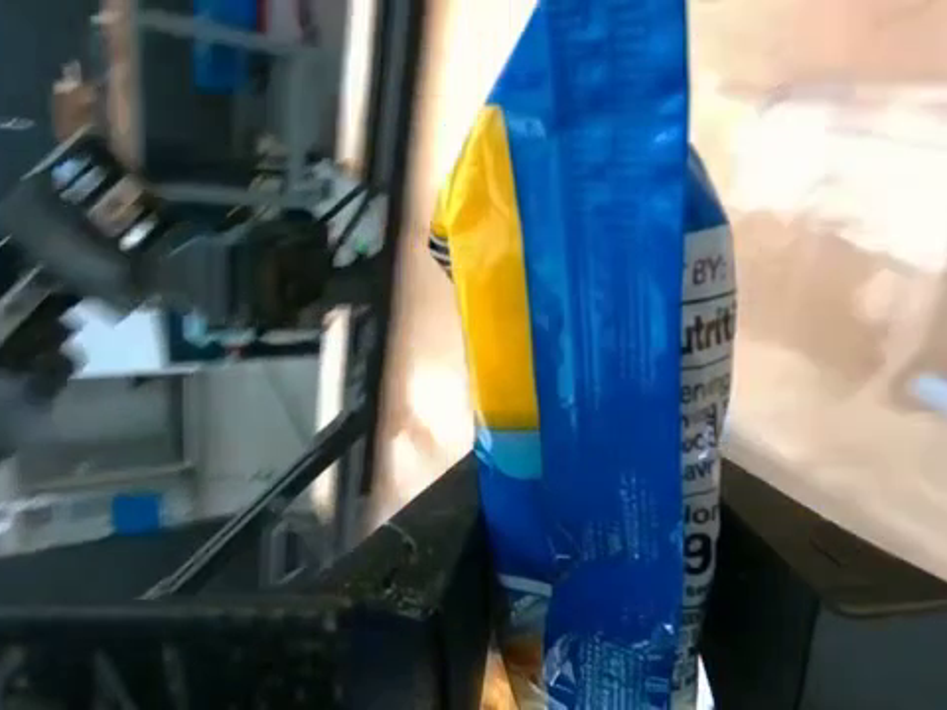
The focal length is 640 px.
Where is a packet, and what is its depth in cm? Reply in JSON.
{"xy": [577, 213], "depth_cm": 6.4}
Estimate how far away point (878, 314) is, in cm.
22.4
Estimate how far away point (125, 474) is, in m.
4.887
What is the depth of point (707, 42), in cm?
27.9
